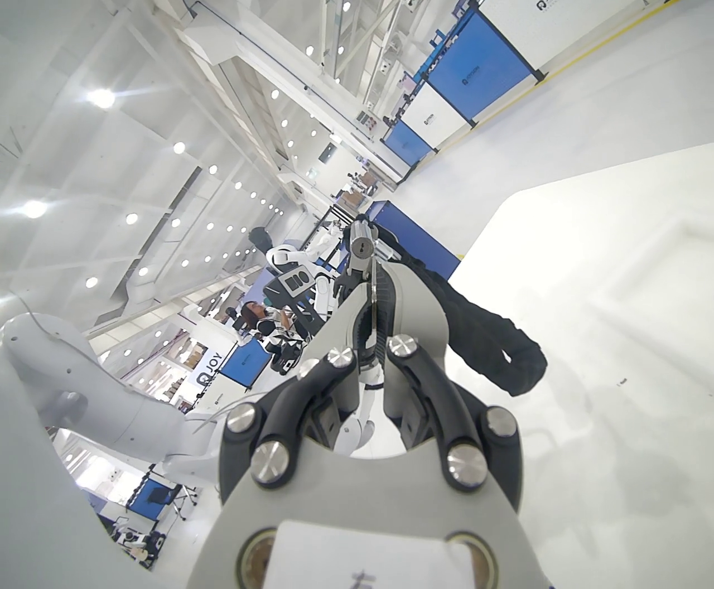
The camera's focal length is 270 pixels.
farther from camera: point column 530, row 305 or point column 467, row 191?
[A] point column 467, row 191
[B] point column 530, row 305
A
farther from camera: point column 652, row 213 or point column 546, row 226?
[A] point column 546, row 226
[B] point column 652, row 213
A
farther from camera: point column 527, row 98 or point column 493, row 387?
[A] point column 527, row 98
[B] point column 493, row 387
A
Quick check: how far is point column 530, row 305 from point column 467, row 191?
[A] 176.3 in
[B] 103.4 in
B
Need depth of point column 551, row 29 from the camera.
[A] 53.1 in
[B] 91.8 in
[C] 30.7 in
[D] 158.6 in
B
How far is point column 493, row 387 to point column 527, row 98?
[A] 144.9 in
[B] 71.9 in
[C] 35.7 in
[D] 17.7 in
A
What distance is there between point column 546, row 226 and point column 551, row 29?
[A] 244.6 in
[B] 125.7 in
B
